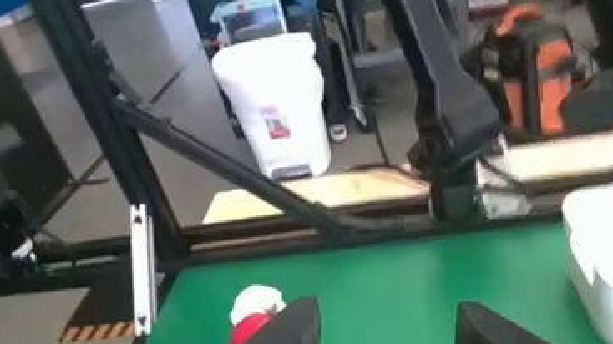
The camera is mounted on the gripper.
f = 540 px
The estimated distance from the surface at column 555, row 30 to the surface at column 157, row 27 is 13 feet.
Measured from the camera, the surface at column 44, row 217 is 10 feet away.
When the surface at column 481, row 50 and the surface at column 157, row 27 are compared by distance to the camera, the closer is the surface at column 481, row 50.
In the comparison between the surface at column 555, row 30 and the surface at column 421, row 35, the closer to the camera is the surface at column 421, row 35.
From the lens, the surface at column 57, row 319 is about 7 feet away.
